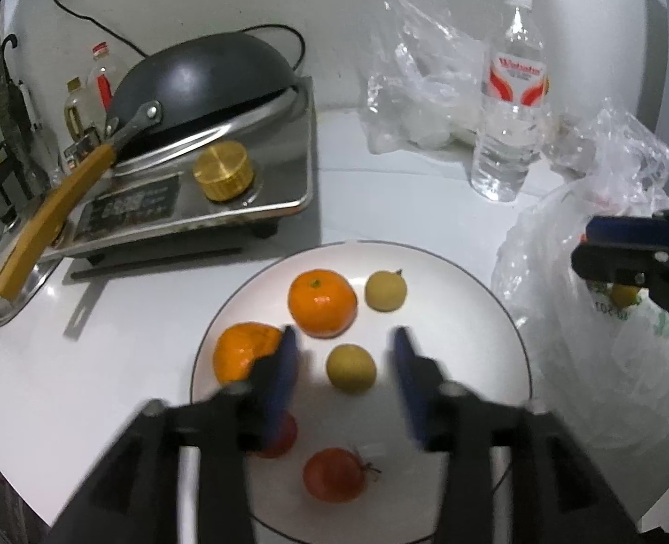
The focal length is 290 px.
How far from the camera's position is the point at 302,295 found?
15.5 centimetres

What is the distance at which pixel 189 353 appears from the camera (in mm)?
179

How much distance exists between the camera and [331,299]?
0.15 m

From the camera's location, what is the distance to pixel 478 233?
235 mm

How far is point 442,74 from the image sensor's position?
0.24 m

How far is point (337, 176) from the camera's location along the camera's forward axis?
12.48 inches

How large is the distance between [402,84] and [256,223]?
0.23 m

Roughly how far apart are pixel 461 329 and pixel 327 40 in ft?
1.79

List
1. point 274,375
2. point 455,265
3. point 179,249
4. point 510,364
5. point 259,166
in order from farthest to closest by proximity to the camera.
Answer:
1. point 179,249
2. point 259,166
3. point 455,265
4. point 510,364
5. point 274,375

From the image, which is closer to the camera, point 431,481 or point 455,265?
point 431,481

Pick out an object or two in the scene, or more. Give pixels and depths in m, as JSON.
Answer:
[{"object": "plate", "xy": [476, 316], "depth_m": 0.154}, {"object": "yellow-green fruit", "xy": [350, 367], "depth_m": 0.135}]

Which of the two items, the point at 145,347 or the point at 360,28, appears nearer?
the point at 145,347

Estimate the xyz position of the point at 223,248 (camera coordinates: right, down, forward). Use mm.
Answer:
(-99, -20, 241)

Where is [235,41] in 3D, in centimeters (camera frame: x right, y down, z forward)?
(-13.0, -29.4, 26.5)

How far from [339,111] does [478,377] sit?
1.714ft

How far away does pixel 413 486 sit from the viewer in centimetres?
10.6

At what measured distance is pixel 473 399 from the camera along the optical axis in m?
0.07

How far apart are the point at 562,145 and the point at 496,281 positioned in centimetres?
29.1
